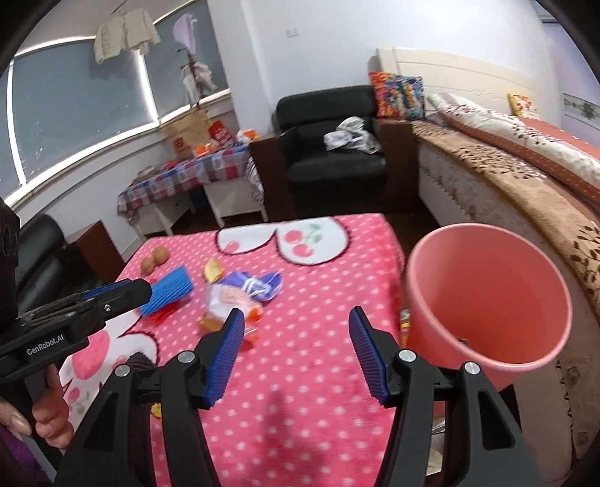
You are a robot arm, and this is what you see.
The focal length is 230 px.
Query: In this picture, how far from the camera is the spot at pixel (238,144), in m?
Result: 1.35m, roughly.
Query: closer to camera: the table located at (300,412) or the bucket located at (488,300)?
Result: The table is closer to the camera.
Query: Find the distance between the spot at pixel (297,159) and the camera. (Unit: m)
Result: 1.31m from the camera.
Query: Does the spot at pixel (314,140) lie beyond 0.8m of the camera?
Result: Yep
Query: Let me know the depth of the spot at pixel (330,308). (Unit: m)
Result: Estimated at 0.25m.
